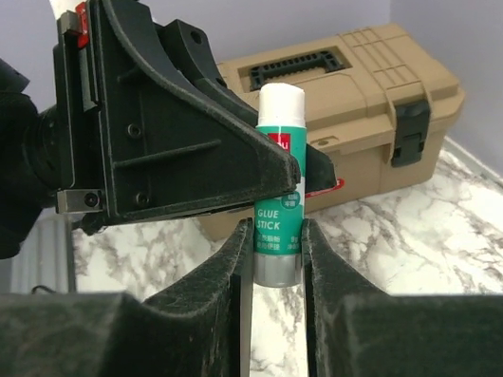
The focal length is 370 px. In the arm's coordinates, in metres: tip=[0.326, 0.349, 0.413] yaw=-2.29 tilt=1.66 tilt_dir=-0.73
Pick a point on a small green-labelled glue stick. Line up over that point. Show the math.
Small green-labelled glue stick: at (279, 216)
Going straight down, the gripper lands at: (283, 228)
Gap right in the image ≈ 0.000 m
Gap up in the image ≈ -0.006 m, ignoring height (the point only appears above the landing spot because of the viewpoint)
Image right, in the arm's axes = (cos(yaw), sin(yaw)) = (cos(-2.29), sin(-2.29)) = (-0.659, -0.752)
Image up, in the arm's axes = (-sin(yaw), cos(yaw)) = (0.752, -0.659)
Move = gap right × image right + gap up × image up = 0.000 × (-0.659, -0.752) + (-0.006) × (0.752, -0.659) = (-0.005, 0.004) m
Goal = tip + move = (0.326, 0.349) + (-0.005, 0.004) = (0.321, 0.353) m
Distance to move = √((-0.005)² + 0.004²) = 0.006 m
Lined up to begin with (within 0.02 m)? 0.006 < 0.02, so yes
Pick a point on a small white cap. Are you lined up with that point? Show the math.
Small white cap: at (281, 100)
Going straight down, the gripper lands at: (283, 228)
Gap right in the image ≈ 0.004 m
Gap up in the image ≈ 0.024 m
Image right, in the arm's axes = (cos(yaw), sin(yaw)) = (cos(-2.29), sin(-2.29)) = (-0.659, -0.752)
Image up, in the arm's axes = (-sin(yaw), cos(yaw)) = (0.752, -0.659)
Move = gap right × image right + gap up × image up = 0.004 × (-0.659, -0.752) + 0.024 × (0.752, -0.659) = (0.015, -0.019) m
Goal = tip + move = (0.326, 0.349) + (0.015, -0.019) = (0.341, 0.330) m
Distance to move = √(0.015² + (-0.019)²) = 0.024 m
Lined up (within 0.02 m)? 0.024 ≥ 0.02, so no
